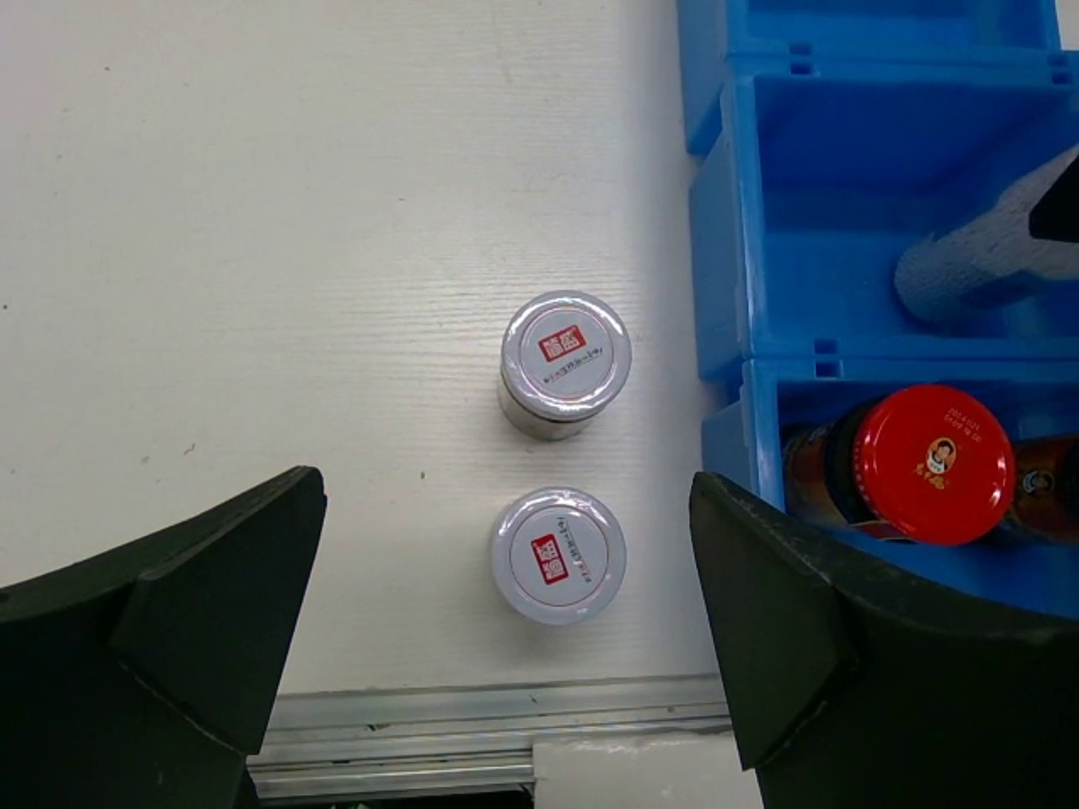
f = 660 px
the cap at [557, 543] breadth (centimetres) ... 6.0
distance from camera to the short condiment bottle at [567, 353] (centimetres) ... 30.8
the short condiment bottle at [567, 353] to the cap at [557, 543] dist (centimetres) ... 8.7
